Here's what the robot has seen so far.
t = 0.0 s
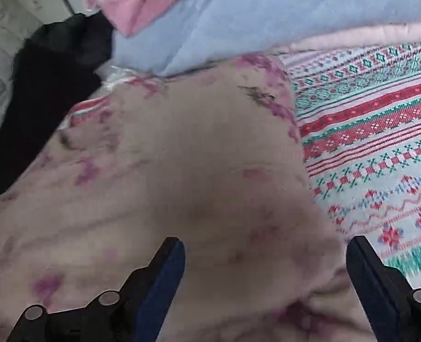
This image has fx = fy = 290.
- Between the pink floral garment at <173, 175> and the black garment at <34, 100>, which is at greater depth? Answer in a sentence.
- The black garment sits farther back.
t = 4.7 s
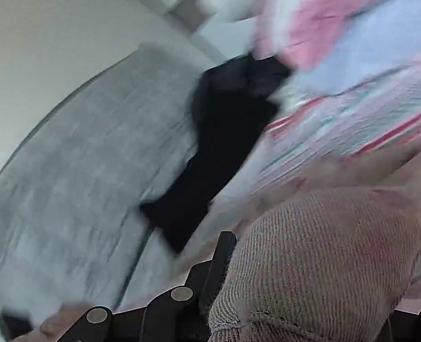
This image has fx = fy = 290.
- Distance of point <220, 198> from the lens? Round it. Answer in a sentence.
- It's roughly 74 cm from the lens.
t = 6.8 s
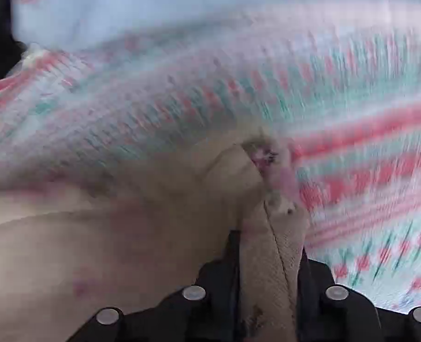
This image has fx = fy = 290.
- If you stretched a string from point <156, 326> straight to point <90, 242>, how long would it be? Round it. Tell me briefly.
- Just about 9 cm.
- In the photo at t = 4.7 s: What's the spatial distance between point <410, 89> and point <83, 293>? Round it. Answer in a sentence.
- My estimate is 98 cm.
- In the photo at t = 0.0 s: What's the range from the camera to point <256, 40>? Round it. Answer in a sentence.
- The depth is 31 cm.
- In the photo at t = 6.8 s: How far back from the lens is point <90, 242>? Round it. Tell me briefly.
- 14 cm, roughly.
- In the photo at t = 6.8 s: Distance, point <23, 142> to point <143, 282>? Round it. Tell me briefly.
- Roughly 19 cm in a straight line.
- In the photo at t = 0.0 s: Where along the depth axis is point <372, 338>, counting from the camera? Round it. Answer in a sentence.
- It's about 10 cm away.
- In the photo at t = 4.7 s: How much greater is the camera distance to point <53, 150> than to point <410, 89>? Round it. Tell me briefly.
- Close to 63 cm.
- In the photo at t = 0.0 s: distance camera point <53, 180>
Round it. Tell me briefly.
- Somewhere near 36 cm.
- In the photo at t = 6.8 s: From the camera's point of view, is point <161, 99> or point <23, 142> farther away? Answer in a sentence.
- The more distant is point <23, 142>.
